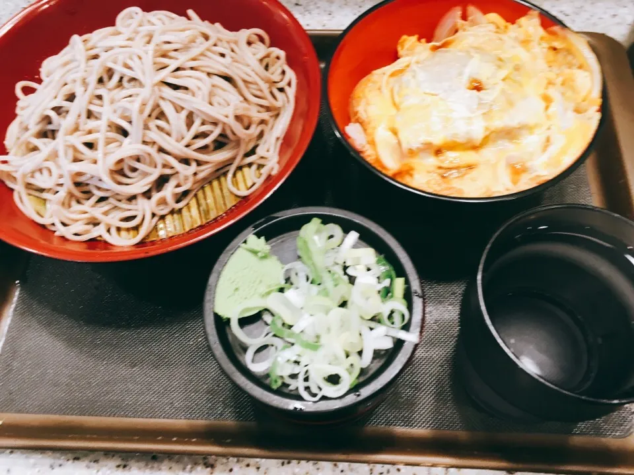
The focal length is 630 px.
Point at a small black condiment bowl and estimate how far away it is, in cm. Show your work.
Position in the image: (253, 326)
Endpoints: (298, 421), (330, 209)
Span in pixels = √((330 − 298)² + (421 − 209)²) = 214 px
Actual span ≈ 8.9 cm
Depth = focal length × actual span / span in pixels = 630 × 8.9 / 214 = 26.2 cm
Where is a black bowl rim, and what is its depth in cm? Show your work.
Position in the image: (323, 402)
Endpoints: (212, 351), (421, 291)
Span in pixels = √((421 − 212)² + (351 − 291)²) = 217 px
Actual span ≈ 8.8 cm
Depth = focal length × actual span / span in pixels = 630 × 8.8 / 217 = 25.5 cm
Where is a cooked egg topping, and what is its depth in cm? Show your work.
Position in the image: (479, 106)
Endpoints: (346, 132), (599, 82)
Span in pixels = √((599 − 346)² + (132 − 82)²) = 258 px
Actual span ≈ 13.4 cm
Depth = focal length × actual span / span in pixels = 630 × 13.4 / 258 = 32.7 cm
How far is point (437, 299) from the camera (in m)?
0.327
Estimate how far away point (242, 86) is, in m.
0.366
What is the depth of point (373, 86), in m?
0.352
